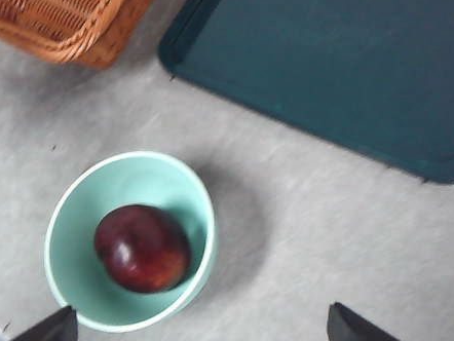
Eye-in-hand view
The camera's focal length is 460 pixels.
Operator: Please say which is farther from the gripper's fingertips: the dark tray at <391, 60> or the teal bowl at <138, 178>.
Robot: dark tray
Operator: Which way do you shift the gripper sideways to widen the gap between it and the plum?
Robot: right
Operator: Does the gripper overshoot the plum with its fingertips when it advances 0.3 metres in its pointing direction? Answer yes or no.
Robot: Yes
